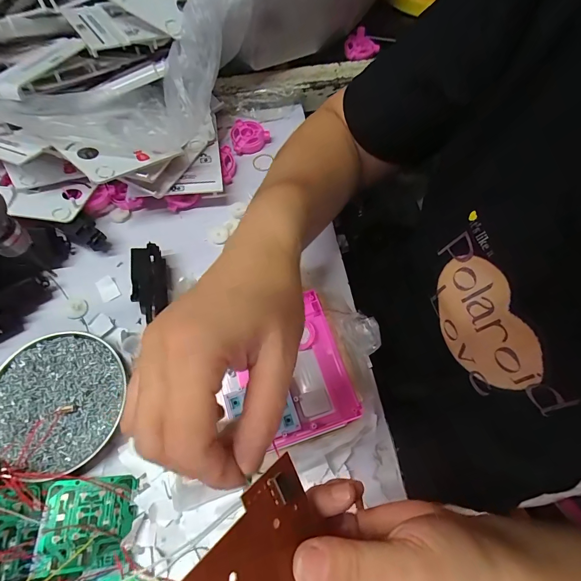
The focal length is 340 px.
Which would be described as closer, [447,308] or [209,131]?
[447,308]

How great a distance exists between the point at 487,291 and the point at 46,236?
17.70 inches

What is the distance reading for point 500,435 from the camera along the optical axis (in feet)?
1.21

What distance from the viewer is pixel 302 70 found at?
1.728 ft

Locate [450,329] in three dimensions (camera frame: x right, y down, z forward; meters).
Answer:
(0.134, 0.032, 0.283)

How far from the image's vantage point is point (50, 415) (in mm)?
337

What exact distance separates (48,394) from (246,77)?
50.8 cm

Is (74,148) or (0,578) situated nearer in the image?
(0,578)

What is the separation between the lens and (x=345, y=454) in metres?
0.33

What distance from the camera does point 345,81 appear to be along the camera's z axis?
1.709 feet

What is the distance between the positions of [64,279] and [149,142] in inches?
7.57

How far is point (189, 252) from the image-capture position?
1.390ft

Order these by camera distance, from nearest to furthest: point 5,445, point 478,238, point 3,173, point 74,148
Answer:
point 478,238
point 5,445
point 74,148
point 3,173

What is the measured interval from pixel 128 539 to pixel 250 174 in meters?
0.43

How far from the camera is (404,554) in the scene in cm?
15.5

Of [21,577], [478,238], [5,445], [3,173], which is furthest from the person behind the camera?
[3,173]

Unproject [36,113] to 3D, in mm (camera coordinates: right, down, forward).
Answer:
(-263, -183, 350)

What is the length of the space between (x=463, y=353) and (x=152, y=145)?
0.38m

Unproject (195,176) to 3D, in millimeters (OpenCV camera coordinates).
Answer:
(-118, -142, 422)

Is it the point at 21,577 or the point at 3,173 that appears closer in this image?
the point at 21,577

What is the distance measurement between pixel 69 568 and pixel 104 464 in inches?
3.08

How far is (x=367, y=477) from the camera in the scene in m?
0.33

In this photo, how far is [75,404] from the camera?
34.3cm
